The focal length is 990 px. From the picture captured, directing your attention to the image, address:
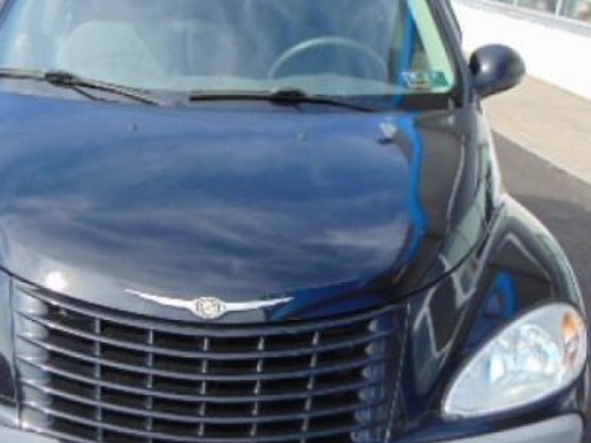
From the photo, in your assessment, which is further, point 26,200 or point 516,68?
point 516,68

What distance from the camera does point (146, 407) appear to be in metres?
2.33

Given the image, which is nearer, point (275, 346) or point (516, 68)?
point (275, 346)

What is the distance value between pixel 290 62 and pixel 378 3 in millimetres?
517

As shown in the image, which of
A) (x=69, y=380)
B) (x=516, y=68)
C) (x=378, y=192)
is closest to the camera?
(x=69, y=380)

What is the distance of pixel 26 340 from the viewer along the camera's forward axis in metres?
2.38

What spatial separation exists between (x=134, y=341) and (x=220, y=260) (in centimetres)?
30

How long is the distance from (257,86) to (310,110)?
0.82 feet

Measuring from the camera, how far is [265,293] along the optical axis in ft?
7.92

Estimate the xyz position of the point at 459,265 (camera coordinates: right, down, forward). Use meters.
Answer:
(0.44, 0.12, 2.76)

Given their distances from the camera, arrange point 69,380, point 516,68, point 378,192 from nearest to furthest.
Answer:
point 69,380 → point 378,192 → point 516,68

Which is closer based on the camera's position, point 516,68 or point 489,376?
point 489,376

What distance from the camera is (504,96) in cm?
1222

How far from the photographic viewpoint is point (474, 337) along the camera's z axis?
2629 millimetres

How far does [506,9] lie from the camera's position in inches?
588

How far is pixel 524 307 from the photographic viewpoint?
2.77m

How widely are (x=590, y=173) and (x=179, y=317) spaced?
6754mm

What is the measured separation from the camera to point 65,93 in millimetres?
3298

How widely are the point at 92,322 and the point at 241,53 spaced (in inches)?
60.1

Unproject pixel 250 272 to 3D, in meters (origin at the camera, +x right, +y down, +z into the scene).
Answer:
(-0.11, 0.13, 2.45)

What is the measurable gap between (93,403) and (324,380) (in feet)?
1.85

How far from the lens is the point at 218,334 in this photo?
7.71 ft

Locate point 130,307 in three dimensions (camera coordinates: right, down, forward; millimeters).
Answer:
(-400, 207, 2362)
